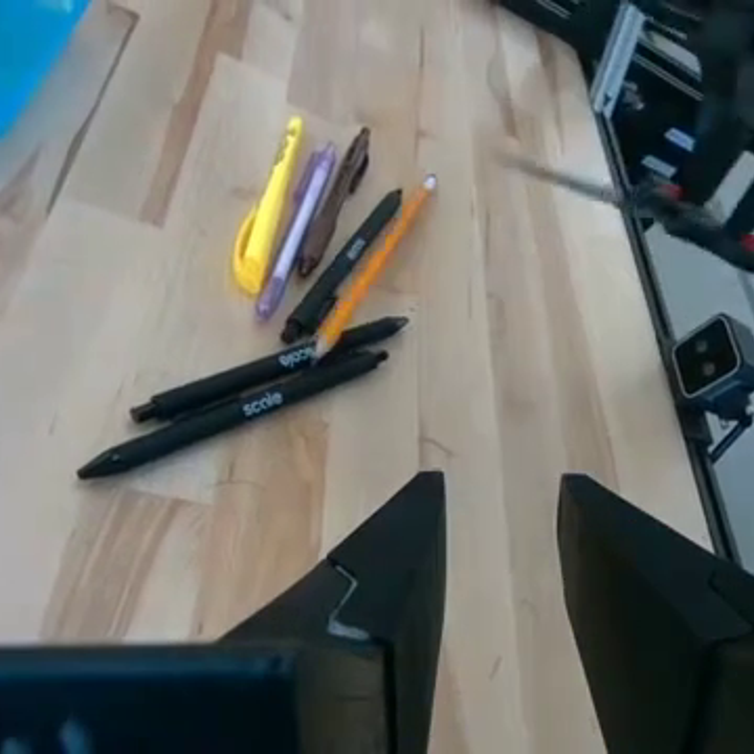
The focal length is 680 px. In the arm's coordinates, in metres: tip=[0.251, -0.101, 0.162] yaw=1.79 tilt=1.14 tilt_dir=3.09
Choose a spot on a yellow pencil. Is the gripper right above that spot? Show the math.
Yellow pencil: at (344, 311)
Spot straight below the gripper: (209, 733)
Offset right in the image ~ 0.017 m
Offset up in the image ~ 0.185 m
Image right, in the arm's axes = (cos(yaw), sin(yaw)) = (cos(1.79), sin(1.79)) = (-0.217, 0.976)
Image up, in the arm's axes = (-sin(yaw), cos(yaw)) = (-0.976, -0.217)
Move = offset right * image right + offset up * image up = 0.017 * (-0.217, 0.976) + 0.185 * (-0.976, -0.217) = (-0.184, -0.024) m
Goal = tip + move = (0.251, -0.101) + (-0.184, -0.024) = (0.067, -0.125) m
Length of the move = sqrt((-0.184)**2 + (-0.024)**2) = 0.186 m
Lined up (within 0.02 m)? 0.186 >= 0.02, so no
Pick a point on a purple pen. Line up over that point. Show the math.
Purple pen: at (321, 160)
Spot straight below the gripper: (209, 733)
Offset right in the image ~ -0.012 m (measured in the arm's xy plane; from this camera angle, the point appears right of the landing spot)
Offset up in the image ~ 0.290 m
Image right, in the arm's axes = (cos(yaw), sin(yaw)) = (cos(1.79), sin(1.79)) = (-0.217, 0.976)
Image up, in the arm's axes = (-sin(yaw), cos(yaw)) = (-0.976, -0.217)
Move = offset right * image right + offset up * image up = -0.012 * (-0.217, 0.976) + 0.290 * (-0.976, -0.217) = (-0.280, -0.075) m
Goal = tip + move = (0.251, -0.101) + (-0.280, -0.075) = (-0.029, -0.176) m
Length of the move = sqrt((-0.280)**2 + (-0.075)**2) = 0.290 m
Lined up before the move (within 0.02 m)? 0.290 >= 0.02, so no
